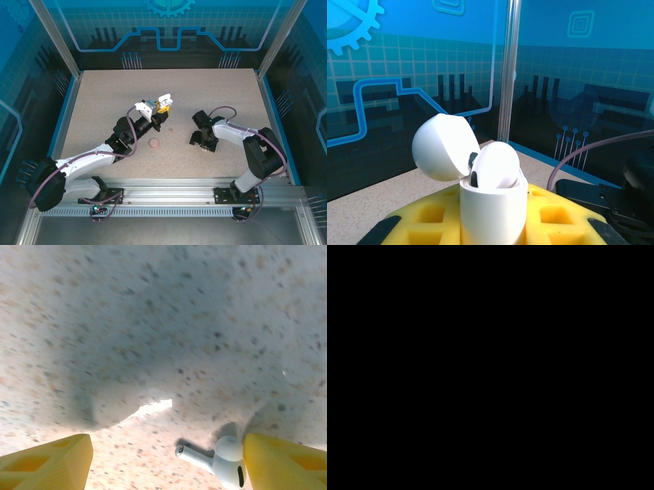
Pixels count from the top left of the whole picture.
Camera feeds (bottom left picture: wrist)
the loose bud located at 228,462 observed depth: 91 millimeters
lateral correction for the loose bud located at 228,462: right
